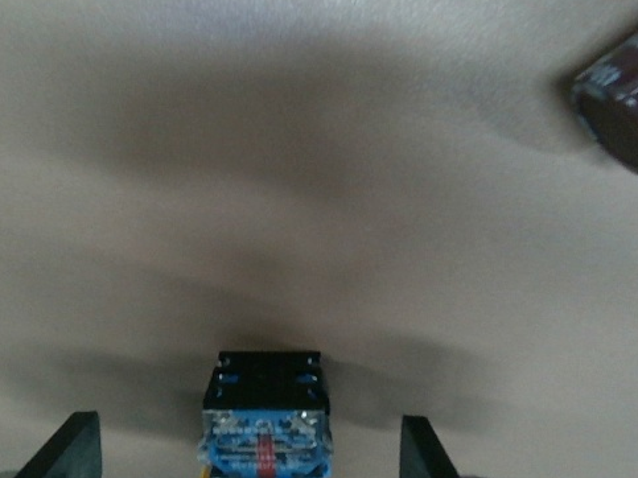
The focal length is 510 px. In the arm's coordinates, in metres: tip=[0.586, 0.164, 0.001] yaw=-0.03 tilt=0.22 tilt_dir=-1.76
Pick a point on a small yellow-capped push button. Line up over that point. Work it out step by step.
Small yellow-capped push button: pixel (260, 431)
Going straight down, the gripper lands at: (255, 427)
Offset right in the picture ≈ 0.004 m
Offset up in the picture ≈ 0.017 m
Picture right, in the arm's axes = (cos(yaw), sin(yaw)) = (cos(-0.03), sin(-0.03)) = (1.000, -0.030)
Picture up, in the arm's axes = (-sin(yaw), cos(yaw)) = (0.030, 1.000)
Move = offset right × picture right + offset up × picture up = 0.004 × (1.000, -0.030) + 0.017 × (0.030, 1.000) = (0.005, 0.017) m
Goal = tip + move = (0.586, 0.164) + (0.005, 0.017) = (0.591, 0.181) m
Length of the move = √(0.005² + 0.017²) = 0.018 m
Lined up to begin with (within 0.02 m)? 0.018 < 0.02, so yes
